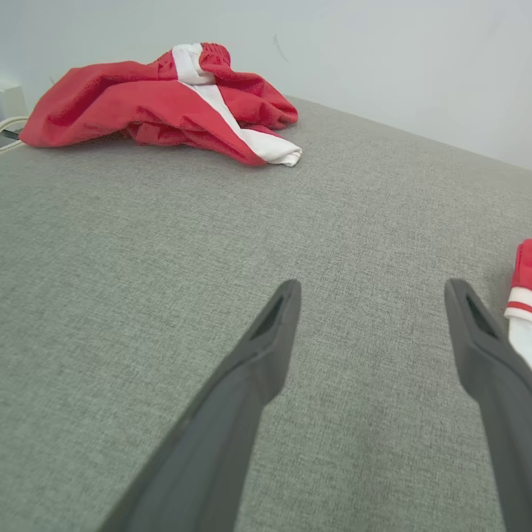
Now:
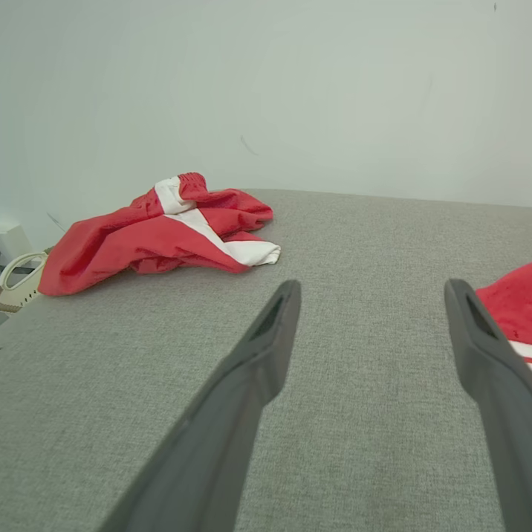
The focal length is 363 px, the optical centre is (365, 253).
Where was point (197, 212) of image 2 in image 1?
[215, 89]
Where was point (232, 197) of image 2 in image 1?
[258, 83]
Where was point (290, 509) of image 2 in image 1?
[267, 432]
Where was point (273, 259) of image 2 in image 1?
[291, 161]
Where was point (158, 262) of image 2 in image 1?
[161, 132]
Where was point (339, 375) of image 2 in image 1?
[349, 298]
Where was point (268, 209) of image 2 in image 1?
[294, 111]
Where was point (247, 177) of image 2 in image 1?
[272, 84]
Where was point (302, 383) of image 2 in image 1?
[305, 296]
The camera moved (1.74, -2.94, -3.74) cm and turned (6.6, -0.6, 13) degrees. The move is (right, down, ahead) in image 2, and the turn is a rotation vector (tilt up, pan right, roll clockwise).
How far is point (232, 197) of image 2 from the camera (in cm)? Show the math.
Match in image 1: (258, 83)
Lens distortion: small
Corrected for the turn = (258, 83) rotated by (-6.6, 0.6, -13) degrees = (237, 158)
Shift in y = 158 − 197 = -39 px
Pixels from centre = 158 − 253 = -95 px
Depth = (focal length × move down − pixels from centre × move ahead) ÷ shift = (363 × (-2.94) − (-95) × (-3.74)) ÷ (-39) = (-1067.22 − 355.3) ÷ (-39) = -1422.52 ÷ (-39) = 36.5 cm
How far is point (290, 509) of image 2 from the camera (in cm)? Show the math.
Match in image 1: (267, 432)
Lens distortion: too large to triangulate
Depth by eye ≈ 17.0 cm
